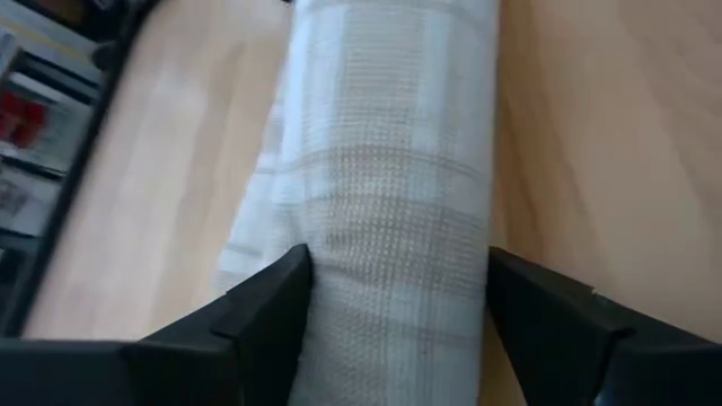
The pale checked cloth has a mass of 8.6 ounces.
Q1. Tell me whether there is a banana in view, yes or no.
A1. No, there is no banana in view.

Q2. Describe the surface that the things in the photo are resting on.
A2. It is a light brown surface that looks like wood.

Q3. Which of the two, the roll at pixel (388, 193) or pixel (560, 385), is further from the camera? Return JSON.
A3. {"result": "roll at pixel (388, 193)"}

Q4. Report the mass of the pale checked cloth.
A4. The pale checked cloth has a mass of 8.6 ounces.

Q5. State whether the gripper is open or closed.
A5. The gripper is open, with its two black fingers apart on either side of the cloth.

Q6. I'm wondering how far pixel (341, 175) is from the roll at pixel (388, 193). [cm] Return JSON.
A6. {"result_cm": 1.5}

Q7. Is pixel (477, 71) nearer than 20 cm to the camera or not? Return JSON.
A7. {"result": true}

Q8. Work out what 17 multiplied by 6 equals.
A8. 17 multiplied by 6 equals 102.

